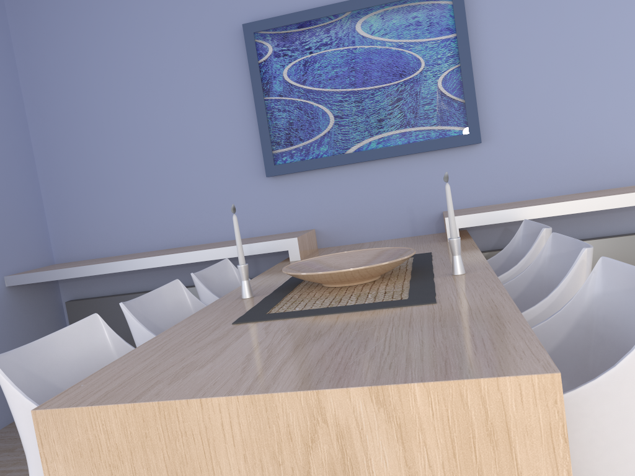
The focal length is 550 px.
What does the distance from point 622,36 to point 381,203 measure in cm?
154

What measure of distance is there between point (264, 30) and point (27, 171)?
71.1 inches

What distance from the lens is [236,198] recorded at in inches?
135

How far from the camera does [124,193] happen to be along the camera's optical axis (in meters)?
3.57

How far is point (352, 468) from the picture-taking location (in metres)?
0.98

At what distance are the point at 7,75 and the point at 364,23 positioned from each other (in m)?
2.30

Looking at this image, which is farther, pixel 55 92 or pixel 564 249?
pixel 55 92

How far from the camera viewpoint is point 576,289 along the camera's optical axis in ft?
5.23

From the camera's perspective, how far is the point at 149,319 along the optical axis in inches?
82.7

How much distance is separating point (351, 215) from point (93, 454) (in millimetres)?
2367

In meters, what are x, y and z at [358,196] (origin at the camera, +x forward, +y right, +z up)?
(3.27, 0.25, 0.25)

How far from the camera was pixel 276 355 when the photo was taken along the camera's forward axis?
123cm

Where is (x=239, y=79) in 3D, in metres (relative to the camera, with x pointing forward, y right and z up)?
(3.33, -0.48, 0.96)

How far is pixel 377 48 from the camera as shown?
3.09 metres

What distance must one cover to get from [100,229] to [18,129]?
0.82m

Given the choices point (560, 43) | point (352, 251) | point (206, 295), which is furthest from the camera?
point (560, 43)

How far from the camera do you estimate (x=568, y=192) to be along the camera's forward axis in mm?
3038

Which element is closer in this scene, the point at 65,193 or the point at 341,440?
the point at 341,440

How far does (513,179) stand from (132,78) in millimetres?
2401

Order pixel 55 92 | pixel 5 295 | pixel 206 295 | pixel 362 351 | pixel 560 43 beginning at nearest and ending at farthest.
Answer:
pixel 362 351 → pixel 206 295 → pixel 560 43 → pixel 5 295 → pixel 55 92

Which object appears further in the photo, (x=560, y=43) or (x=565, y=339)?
(x=560, y=43)

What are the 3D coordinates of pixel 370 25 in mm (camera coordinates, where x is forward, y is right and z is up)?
(3078, 297, 1192)

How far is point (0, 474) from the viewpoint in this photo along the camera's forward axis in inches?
99.4
